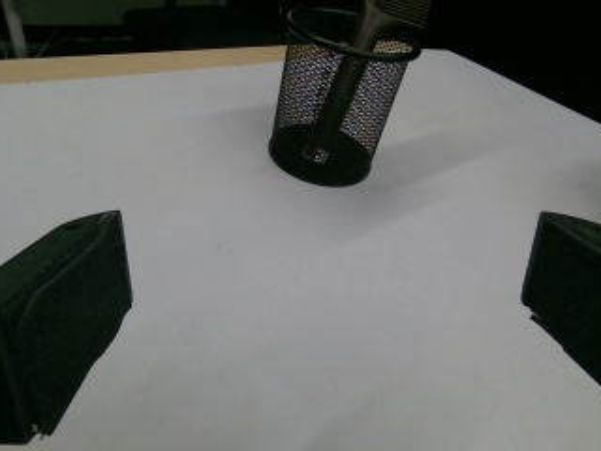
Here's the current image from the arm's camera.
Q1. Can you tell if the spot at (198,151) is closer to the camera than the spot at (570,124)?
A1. yes

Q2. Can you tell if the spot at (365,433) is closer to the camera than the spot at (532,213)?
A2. yes

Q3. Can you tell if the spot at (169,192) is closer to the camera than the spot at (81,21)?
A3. yes

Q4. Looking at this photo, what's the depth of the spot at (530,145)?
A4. 43.2 cm

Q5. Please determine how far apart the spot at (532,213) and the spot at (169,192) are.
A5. 28.1 cm

